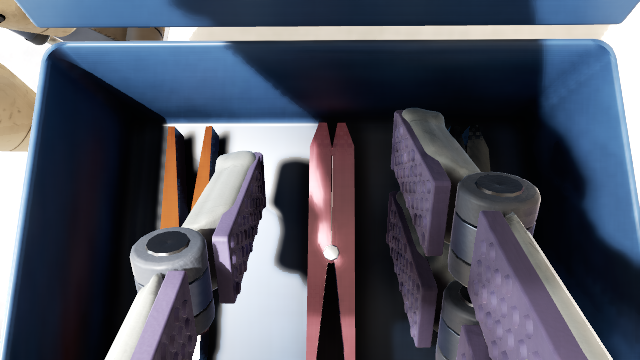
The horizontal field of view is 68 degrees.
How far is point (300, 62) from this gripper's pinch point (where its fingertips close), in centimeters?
4.5

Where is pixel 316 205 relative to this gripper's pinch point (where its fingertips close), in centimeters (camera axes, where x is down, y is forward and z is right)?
(0.2, 3.7, -0.3)

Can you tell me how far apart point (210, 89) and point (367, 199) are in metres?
0.07

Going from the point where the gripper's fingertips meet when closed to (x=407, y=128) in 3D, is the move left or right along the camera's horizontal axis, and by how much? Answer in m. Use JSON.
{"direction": "right", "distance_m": 0.020}

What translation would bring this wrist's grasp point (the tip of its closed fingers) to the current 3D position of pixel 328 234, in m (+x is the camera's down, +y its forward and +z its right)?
(0.011, 0.035, 0.001)

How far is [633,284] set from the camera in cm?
12.1

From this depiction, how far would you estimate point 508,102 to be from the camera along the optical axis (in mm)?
173

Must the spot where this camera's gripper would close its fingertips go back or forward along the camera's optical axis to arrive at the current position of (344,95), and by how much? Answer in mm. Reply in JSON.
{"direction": "forward", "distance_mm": 37}

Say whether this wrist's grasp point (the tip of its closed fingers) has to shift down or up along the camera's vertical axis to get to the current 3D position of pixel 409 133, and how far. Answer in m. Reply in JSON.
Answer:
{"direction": "up", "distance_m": 0.019}

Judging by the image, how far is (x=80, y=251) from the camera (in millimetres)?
151

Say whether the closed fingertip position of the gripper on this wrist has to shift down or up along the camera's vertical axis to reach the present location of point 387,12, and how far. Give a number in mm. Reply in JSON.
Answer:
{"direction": "up", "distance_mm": 51}

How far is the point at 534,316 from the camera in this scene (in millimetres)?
60

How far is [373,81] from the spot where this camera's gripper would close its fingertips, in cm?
5.0

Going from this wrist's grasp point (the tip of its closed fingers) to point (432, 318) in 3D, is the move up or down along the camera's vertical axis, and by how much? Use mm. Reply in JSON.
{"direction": "down", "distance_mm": 24}

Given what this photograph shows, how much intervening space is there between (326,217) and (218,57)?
0.211 feet

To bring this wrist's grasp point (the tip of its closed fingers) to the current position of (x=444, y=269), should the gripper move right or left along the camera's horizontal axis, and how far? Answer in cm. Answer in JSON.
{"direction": "right", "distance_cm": 2.7}

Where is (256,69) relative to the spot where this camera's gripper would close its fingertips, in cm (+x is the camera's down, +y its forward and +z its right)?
(-4.2, 1.7, -2.2)

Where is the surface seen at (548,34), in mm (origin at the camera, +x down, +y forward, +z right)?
(-61, 199, 95)

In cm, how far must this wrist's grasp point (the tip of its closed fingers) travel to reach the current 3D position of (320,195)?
3.8

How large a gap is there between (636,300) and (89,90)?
6.71 inches
